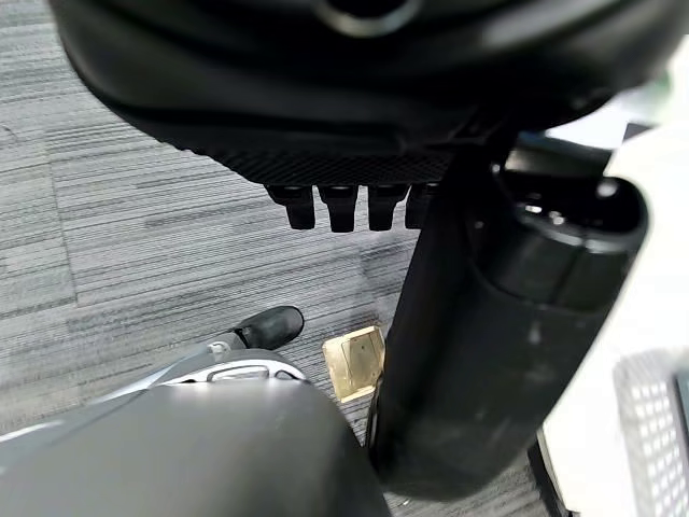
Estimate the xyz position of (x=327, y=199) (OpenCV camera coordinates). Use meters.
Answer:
(-0.012, -0.027, 0.123)

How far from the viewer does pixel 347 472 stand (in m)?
0.088

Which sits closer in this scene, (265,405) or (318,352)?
(265,405)

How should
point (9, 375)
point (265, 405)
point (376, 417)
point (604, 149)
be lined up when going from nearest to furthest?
point (604, 149), point (376, 417), point (265, 405), point (9, 375)

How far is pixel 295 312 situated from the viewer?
1.941 feet

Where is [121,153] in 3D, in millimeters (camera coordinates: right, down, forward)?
(-433, -214, 589)

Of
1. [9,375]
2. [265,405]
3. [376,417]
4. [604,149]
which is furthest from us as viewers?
[9,375]

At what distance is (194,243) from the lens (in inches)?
23.22

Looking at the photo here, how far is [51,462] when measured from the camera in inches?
4.31

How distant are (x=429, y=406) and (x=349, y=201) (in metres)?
0.087

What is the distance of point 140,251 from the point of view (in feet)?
1.868

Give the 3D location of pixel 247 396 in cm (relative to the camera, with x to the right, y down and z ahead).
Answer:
(-3.9, 4.3, 11.2)

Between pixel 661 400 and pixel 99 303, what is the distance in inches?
29.87

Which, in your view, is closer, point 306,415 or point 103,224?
point 306,415

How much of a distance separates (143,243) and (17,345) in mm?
239

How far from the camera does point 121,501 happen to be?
0.066 m

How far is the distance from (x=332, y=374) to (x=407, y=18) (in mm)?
602

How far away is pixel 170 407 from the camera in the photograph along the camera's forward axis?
10.4 centimetres

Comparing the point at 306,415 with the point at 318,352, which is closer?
the point at 306,415

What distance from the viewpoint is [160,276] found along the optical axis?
0.570 metres

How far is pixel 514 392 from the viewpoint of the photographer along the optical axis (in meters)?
0.057

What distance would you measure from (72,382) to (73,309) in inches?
4.58

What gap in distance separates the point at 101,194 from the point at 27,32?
1.179 ft
